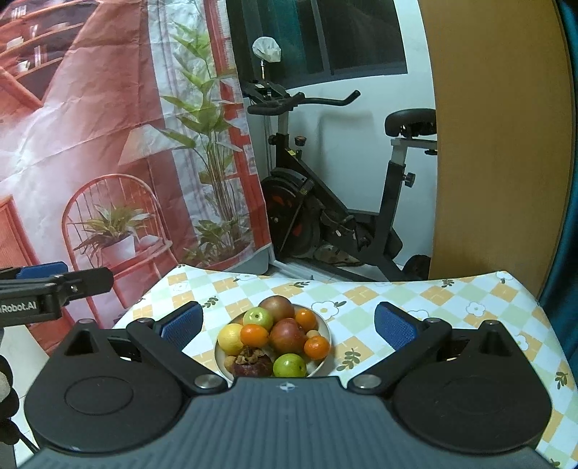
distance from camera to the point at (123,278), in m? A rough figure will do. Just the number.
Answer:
0.89
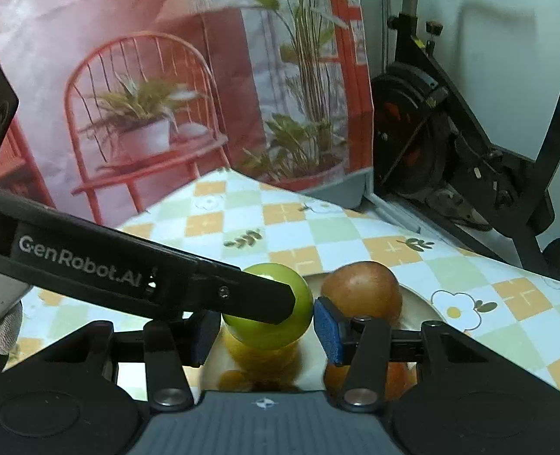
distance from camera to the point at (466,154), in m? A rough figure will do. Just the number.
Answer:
0.63
